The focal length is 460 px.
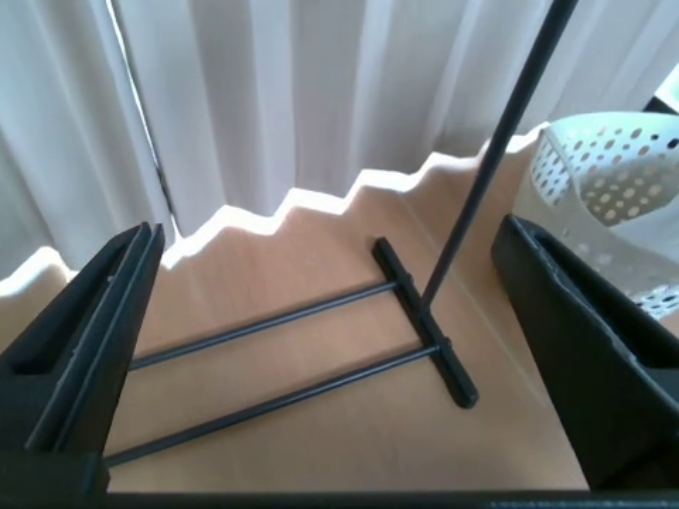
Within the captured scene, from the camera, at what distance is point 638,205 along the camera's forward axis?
3.553ft

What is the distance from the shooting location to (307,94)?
92.7 centimetres

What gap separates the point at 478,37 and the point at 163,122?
67.0 centimetres

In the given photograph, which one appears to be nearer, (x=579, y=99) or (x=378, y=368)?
(x=378, y=368)

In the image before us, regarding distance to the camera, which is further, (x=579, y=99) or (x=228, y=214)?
(x=579, y=99)

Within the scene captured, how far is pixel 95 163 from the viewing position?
82.1cm

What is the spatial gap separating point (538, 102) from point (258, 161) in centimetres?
74.7

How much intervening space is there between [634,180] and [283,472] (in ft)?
3.116

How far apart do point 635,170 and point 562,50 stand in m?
0.319

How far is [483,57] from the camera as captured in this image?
3.414 ft

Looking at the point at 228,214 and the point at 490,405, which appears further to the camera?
the point at 228,214

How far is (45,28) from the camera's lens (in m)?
0.625

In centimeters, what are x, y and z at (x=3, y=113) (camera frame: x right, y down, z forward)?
(-51.3, -21.6, 65.1)

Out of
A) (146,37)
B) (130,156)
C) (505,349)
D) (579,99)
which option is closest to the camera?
(146,37)

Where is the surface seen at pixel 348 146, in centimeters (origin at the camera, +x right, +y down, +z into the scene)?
(1.6, -23.9, 102.5)

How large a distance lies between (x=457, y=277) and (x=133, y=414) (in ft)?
2.417

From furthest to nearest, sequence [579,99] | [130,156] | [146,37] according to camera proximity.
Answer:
[579,99], [130,156], [146,37]

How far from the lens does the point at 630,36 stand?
1.170 meters

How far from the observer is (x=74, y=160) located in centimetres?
79.1

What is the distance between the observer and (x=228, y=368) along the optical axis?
892 millimetres

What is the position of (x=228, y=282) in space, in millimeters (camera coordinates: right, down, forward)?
(-250, 61, 1012)

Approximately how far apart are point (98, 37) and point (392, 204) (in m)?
0.767

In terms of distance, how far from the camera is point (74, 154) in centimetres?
78.5
